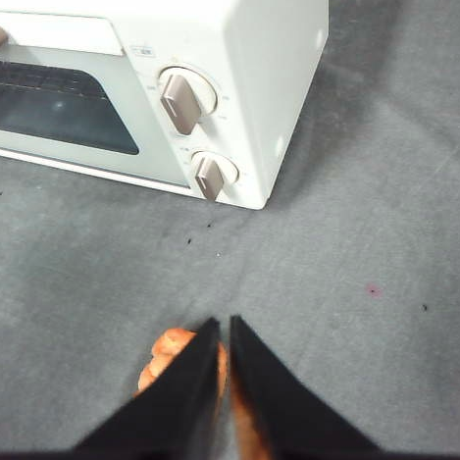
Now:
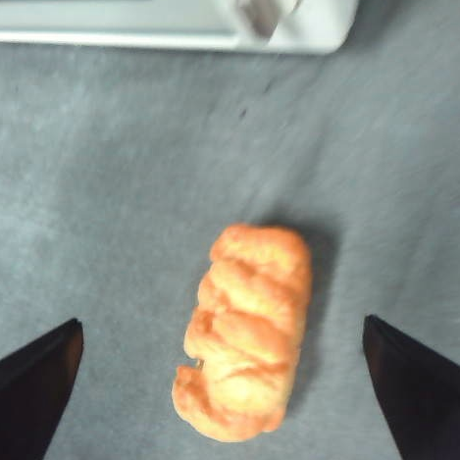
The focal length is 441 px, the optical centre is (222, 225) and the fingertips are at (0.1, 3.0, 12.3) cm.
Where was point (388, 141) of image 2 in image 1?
[289, 277]
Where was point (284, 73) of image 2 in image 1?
[222, 216]
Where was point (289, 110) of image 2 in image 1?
[223, 244]
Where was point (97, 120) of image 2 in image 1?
[69, 230]
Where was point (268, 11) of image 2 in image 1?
[214, 184]
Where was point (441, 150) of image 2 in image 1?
[324, 288]
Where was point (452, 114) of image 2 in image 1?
[332, 263]
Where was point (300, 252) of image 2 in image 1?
[221, 353]
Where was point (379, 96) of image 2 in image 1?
[286, 243]
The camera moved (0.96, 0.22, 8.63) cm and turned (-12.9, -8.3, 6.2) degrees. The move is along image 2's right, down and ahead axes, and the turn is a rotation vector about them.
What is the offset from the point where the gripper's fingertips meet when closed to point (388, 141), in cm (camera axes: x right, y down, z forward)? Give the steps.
Match in image 1: (289, 277)
Lens distortion: small
With the camera's turn undone = (289, 277) rotated by (12.9, 8.3, -6.2) degrees = (357, 166)
Disparity in x = 357 - 388 = -31 px
Pixels from centre = 357 - 222 = 135 px
Depth = (focal length · move right - pixels from centre · move ahead) / disparity = (441 · 0.96 - 135 · 8.63) / (-31) = (423.36 - 1165.05) / (-31) = -741.69 / (-31) = 23.9 cm
Right of the camera = (x - centre x) · depth / focal length = (388 - 222) · 23.9 / 441 = 9.0 cm
Down from the camera = (y - centre y) · depth / focal length = (141 - 225) · 23.9 / 441 = -4.6 cm
Offset = (right, down, depth) - fingertips = (9.0, -4.6, 23.9) - (0.1, 3.0, 12.3) = (8.9, -7.6, 11.6) cm
Between the fingers? no
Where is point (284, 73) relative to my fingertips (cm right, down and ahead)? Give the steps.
Match in image 1: (222, 216)
Lens distortion: small
With the camera's turn undone = (222, 216) rotated by (12.9, 8.3, -6.2) degrees = (281, 110)
Disparity in y = 110 - 73 = 37 px
Pixels from centre = 110 - 225 = -115 px
Depth = (focal length · move down - pixels from centre · move ahead) / disparity = (441 · 0.22 - (-115) · 8.63) / 37 = (97.02 - (-992.45)) / 37 = 1089.47 / 37 = 29.4 cm
Right of the camera = (x - centre x) · depth / focal length = (284 - 222) · 29.4 / 441 = 4.1 cm
Down from the camera = (y - centre y) · depth / focal length = (73 - 225) · 29.4 / 441 = -10.1 cm
Offset = (right, down, depth) - fingertips = (4.1, -10.1, 29.4) - (0.1, 3.0, 12.3) = (4.0, -13.1, 17.1) cm
Between the fingers? no
